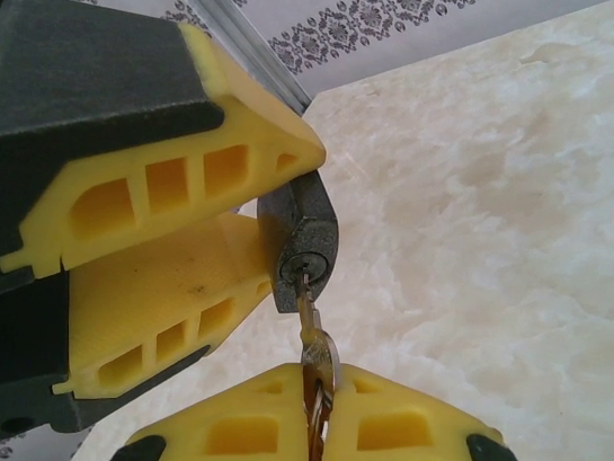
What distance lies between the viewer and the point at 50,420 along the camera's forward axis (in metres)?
0.093

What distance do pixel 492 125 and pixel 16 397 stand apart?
15.76 inches

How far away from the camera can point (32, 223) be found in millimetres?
61

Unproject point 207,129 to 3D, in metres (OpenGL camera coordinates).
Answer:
(-0.016, 0.017, -0.072)

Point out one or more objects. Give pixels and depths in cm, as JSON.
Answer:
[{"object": "key", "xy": [314, 346], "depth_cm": 8.6}, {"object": "keyhole", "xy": [300, 272], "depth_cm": 10.1}]

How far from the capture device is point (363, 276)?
1.250 feet

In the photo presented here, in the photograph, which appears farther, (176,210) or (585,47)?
(585,47)

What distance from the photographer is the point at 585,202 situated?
0.949 feet

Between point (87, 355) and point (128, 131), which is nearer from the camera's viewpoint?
point (128, 131)

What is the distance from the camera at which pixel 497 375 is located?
0.257 metres

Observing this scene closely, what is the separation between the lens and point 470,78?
463mm

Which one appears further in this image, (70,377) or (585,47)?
(585,47)

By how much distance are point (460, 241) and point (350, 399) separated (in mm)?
284

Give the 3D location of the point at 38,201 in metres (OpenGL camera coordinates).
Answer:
(-0.037, 0.004, -0.060)

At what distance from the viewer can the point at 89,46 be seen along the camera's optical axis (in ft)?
0.238

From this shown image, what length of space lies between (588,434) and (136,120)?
247 mm

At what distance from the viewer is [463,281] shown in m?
0.312

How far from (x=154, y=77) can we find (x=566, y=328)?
25.9cm
